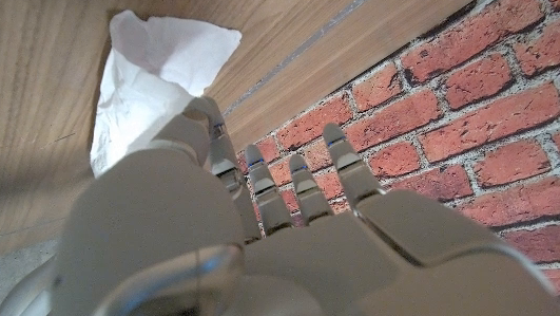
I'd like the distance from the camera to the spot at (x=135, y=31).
~146 mm
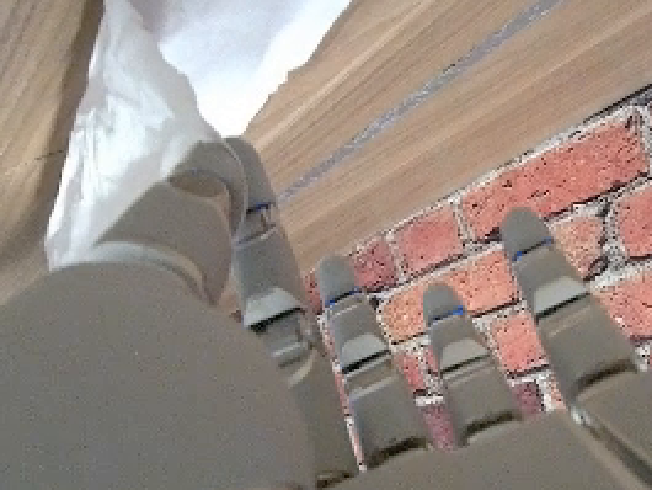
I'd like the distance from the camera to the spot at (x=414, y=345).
~692 mm
